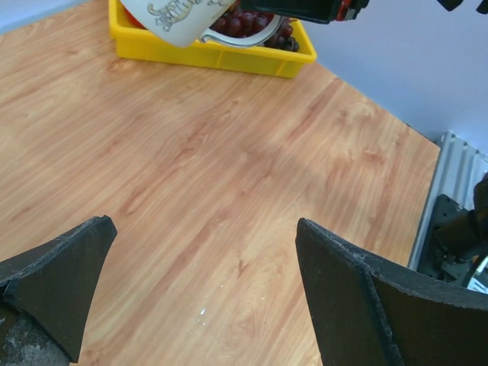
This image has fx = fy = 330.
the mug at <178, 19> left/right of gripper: left
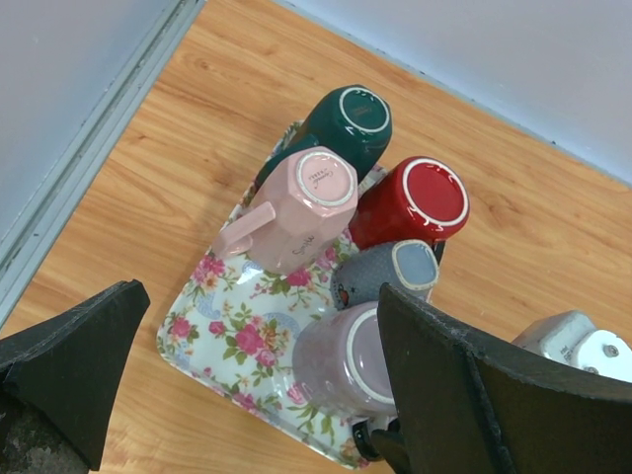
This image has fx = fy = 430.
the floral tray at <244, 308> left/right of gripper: left
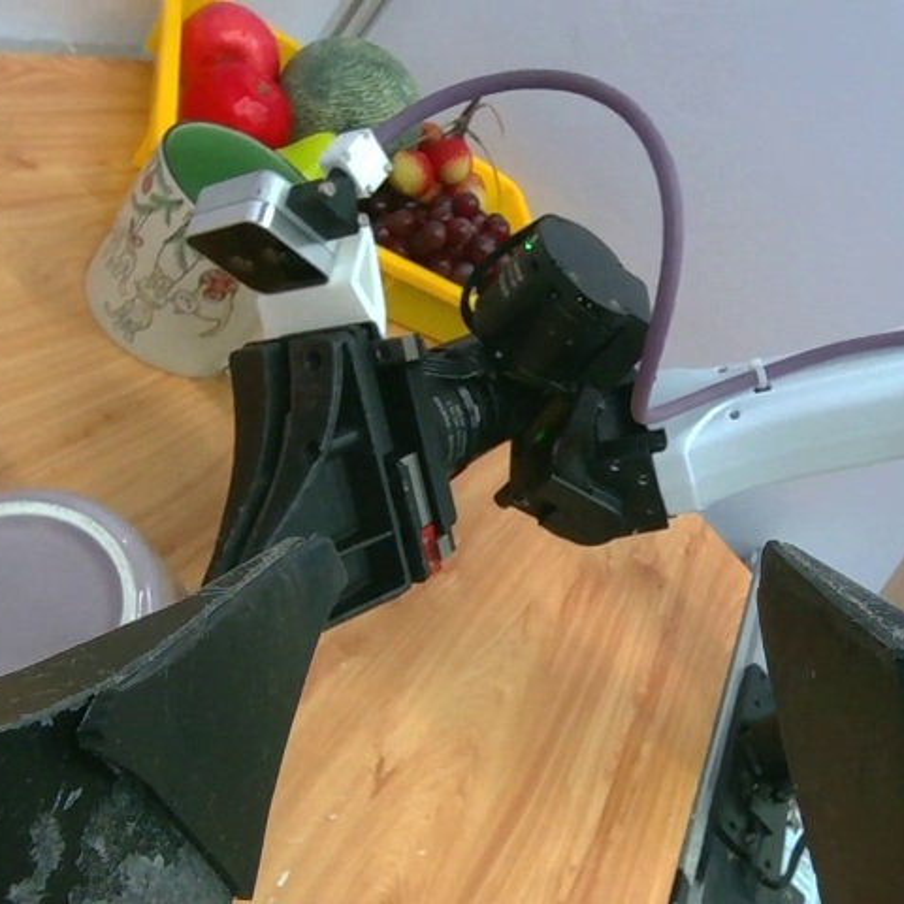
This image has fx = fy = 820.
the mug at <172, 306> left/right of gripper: left
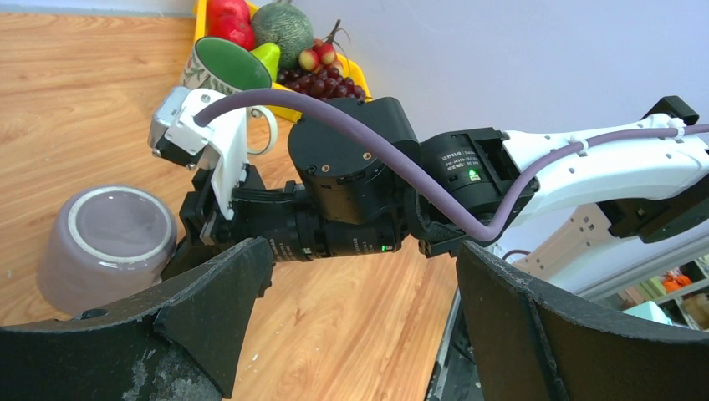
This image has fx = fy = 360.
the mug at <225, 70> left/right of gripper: left
